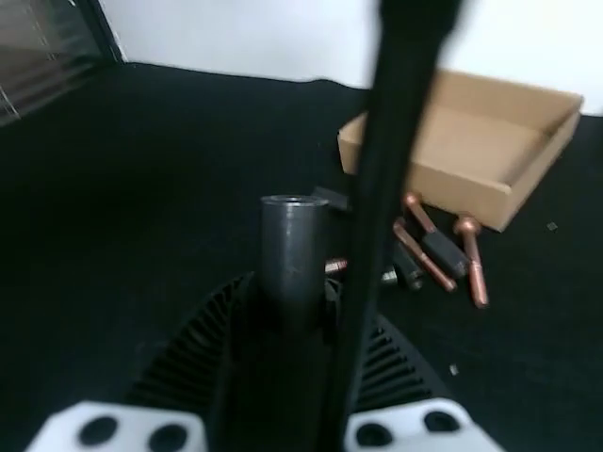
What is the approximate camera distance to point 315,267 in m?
0.12

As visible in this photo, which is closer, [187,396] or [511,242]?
[187,396]

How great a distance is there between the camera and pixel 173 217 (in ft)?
1.17

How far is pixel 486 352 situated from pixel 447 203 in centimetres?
11.9

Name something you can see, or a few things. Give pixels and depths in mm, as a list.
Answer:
- box [471,152]: 376 mm
- dark sleeve [293,245]: 118 mm

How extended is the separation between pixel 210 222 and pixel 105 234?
0.09 m

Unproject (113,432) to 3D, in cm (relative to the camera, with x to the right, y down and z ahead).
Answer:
(-3.3, 3.4, 7.1)

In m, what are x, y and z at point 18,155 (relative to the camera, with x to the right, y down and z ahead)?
(-0.332, -0.079, 0.478)

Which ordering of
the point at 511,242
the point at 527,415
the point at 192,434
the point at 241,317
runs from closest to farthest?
the point at 192,434 → the point at 241,317 → the point at 527,415 → the point at 511,242

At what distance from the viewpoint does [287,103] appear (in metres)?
0.49

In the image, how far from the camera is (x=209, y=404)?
3.22 inches

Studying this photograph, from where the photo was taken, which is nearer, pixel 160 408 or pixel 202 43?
pixel 160 408

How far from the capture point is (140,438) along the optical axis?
0.226 feet

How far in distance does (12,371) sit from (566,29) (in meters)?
0.50

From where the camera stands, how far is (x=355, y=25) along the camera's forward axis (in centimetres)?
45.8

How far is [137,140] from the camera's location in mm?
463

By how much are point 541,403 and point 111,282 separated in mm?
280

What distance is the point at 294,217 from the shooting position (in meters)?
0.12
